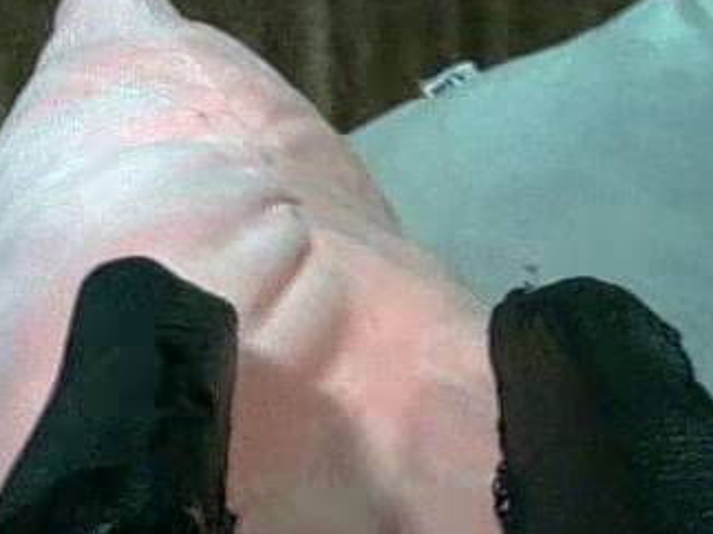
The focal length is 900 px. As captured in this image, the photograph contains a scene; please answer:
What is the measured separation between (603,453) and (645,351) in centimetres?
1.2

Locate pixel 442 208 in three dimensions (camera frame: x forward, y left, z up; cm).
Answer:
(36.6, -3.5, 2.4)

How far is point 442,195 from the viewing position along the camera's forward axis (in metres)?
0.370

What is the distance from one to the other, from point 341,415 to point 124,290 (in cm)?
5.7

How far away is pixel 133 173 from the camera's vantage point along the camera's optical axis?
17.6 centimetres

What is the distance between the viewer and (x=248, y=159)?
0.643 ft

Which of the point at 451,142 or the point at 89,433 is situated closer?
the point at 89,433

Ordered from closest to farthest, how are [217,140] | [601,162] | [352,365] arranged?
[352,365] < [217,140] < [601,162]

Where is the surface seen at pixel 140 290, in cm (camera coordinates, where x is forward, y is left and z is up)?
(8.4, 2.1, -0.2)

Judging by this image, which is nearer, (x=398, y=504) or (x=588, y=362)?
(x=588, y=362)

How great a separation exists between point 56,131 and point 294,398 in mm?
113

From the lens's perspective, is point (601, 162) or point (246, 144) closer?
point (246, 144)

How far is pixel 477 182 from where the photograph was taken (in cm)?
36.0

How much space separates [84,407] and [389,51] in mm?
434

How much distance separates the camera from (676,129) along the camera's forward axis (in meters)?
0.330

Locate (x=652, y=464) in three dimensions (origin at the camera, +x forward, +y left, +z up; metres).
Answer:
(0.068, -0.022, -0.014)

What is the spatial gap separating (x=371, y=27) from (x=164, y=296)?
0.421 metres

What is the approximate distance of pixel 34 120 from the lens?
22.3 cm

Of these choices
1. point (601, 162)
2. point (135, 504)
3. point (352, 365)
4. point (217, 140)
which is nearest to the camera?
point (135, 504)

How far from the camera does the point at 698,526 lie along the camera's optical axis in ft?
0.208

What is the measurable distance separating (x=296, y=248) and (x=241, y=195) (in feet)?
0.062

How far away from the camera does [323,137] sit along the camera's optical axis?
0.237m

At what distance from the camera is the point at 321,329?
0.146m
